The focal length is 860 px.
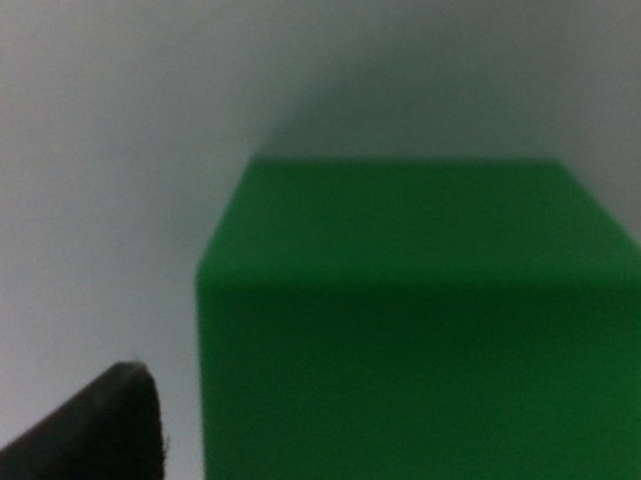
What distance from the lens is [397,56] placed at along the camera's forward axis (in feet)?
0.468

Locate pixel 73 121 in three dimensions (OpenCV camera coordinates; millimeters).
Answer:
(-41, -20, 148)

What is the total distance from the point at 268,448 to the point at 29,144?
0.071 meters

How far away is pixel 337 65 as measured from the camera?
0.143 metres

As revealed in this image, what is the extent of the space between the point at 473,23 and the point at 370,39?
0.017 meters

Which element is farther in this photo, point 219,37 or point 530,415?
point 219,37

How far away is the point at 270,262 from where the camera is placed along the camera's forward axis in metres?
0.114

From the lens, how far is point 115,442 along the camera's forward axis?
0.103 metres

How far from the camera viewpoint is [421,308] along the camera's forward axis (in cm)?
10.6

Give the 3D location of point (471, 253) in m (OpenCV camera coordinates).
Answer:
(0.021, 0.002, 0.119)

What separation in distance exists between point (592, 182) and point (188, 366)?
0.080m

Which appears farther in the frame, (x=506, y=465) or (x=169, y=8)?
(x=169, y=8)

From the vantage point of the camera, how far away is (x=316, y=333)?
107mm

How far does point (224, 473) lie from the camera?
113mm

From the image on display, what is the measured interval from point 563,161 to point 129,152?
0.075 meters

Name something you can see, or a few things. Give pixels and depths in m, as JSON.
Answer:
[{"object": "cube", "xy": [427, 356], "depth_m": 0.107}]

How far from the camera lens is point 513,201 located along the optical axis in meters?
0.137

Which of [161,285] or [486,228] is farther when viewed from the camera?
[161,285]
